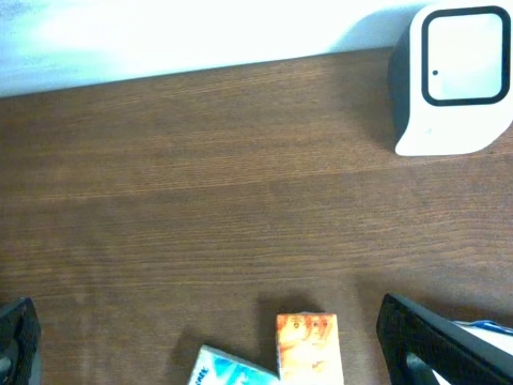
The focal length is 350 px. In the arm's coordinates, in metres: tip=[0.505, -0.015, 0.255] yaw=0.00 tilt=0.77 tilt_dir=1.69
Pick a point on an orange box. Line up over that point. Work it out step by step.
Orange box: at (310, 363)
Where the gripper would land: (239, 307)
Offset right in the image ≈ 0.062 m
Offset up in the image ≈ -0.045 m
Image right, in the arm's axes = (cos(yaw), sin(yaw)) = (cos(0.00), sin(0.00)) = (1.000, 0.000)
Image up, in the arm's axes = (-sin(yaw), cos(yaw)) = (0.000, 1.000)
Move = offset right * image right + offset up * image up = 0.062 * (1.000, 0.000) + (-0.045) * (0.000, 1.000) = (0.062, -0.045) m
New position = tip + move = (0.505, -0.015) + (0.062, -0.045) = (0.567, -0.060) m
Length of the move = sqrt(0.062^2 + (-0.045)^2) = 0.077 m
Already lined up (within 0.02 m)? 0.077 >= 0.02, so no
